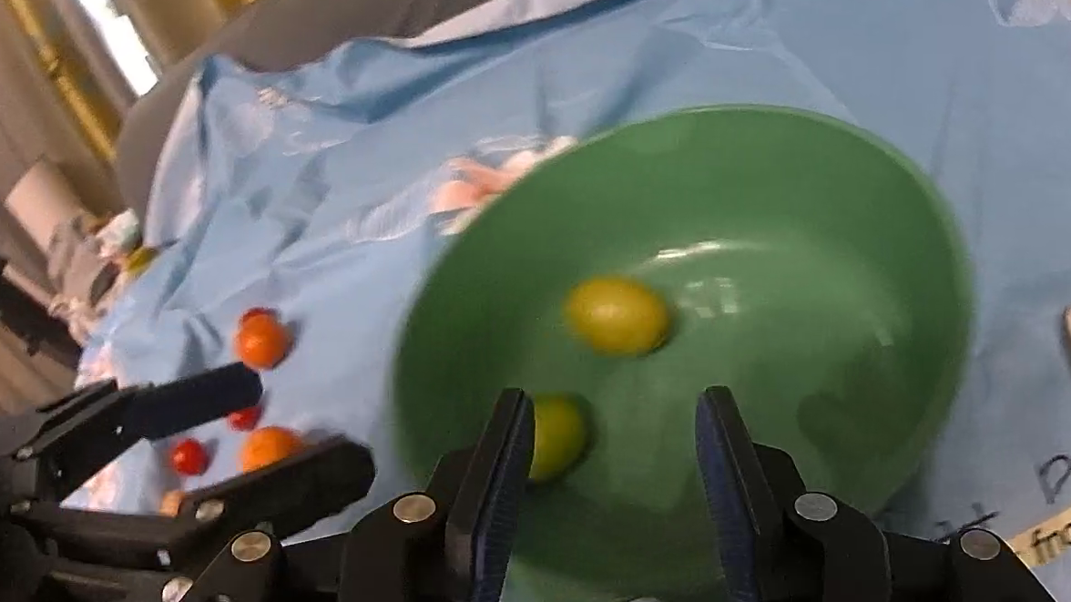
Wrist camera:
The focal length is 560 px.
Q: How wide is the small yellow fruit at (619,317), for grasping purposes in metres? Leave out the unit.
A: 0.046
Q: Depth-wise, which is further back, the green bowl or the tomato at (189,457)?
A: tomato
Q: Can you tell how far the small yellow fruit at (619,317) is from the camera in metres? Leave out the unit.
A: 0.243
Q: Distance, the green bowl at (806,260) to the tomato at (189,457) in metres? Leave out the unit.
A: 0.410
